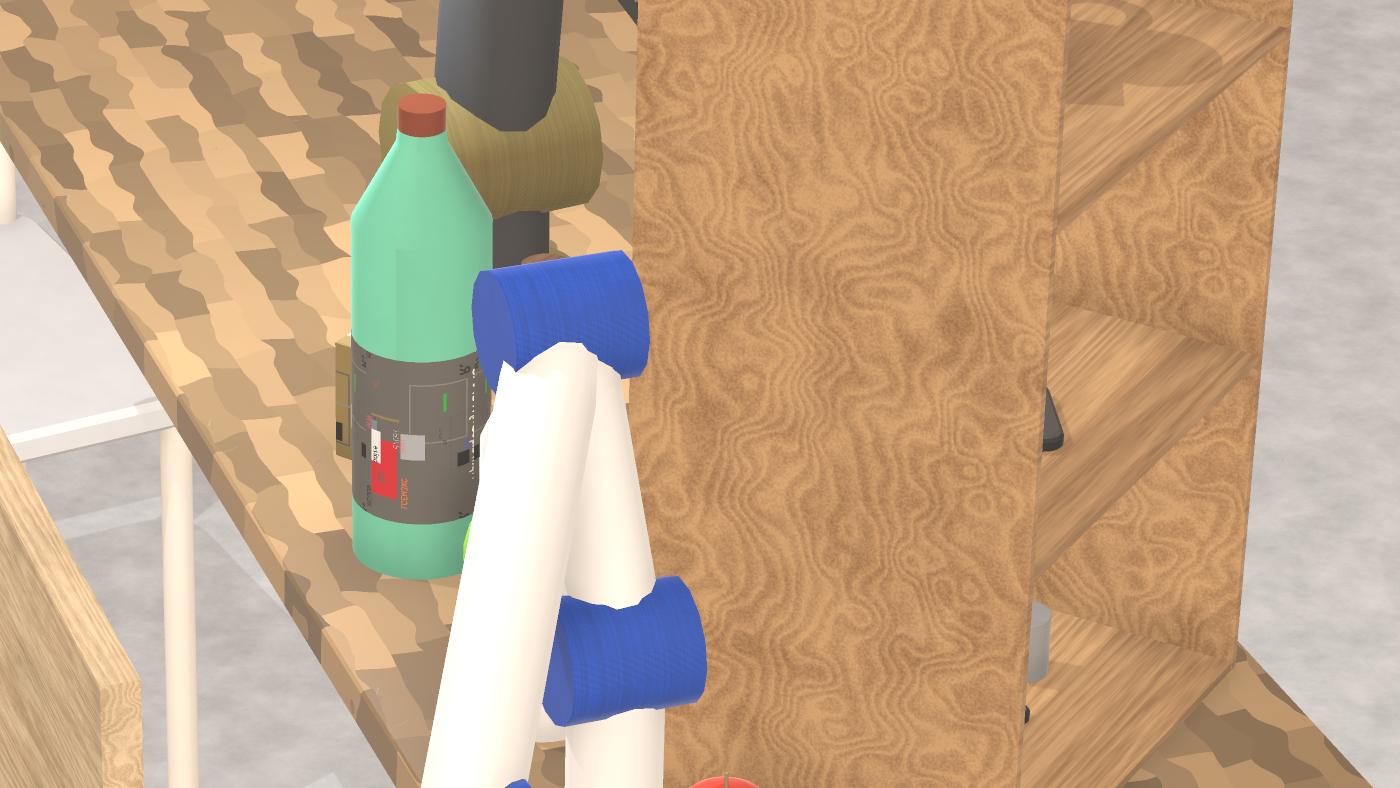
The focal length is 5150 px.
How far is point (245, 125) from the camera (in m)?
3.860
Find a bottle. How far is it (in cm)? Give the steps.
Position in the image: (416, 352)
Edge pixels: (422, 93), (422, 579)
Apparent span = 579 - 93 = 486 px
True span ≈ 31.8 cm
Distance = focal length · true span / apparent span = 5150 · 31.8 / 486 = 337.0 cm
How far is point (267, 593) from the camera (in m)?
5.076
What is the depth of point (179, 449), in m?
4.481
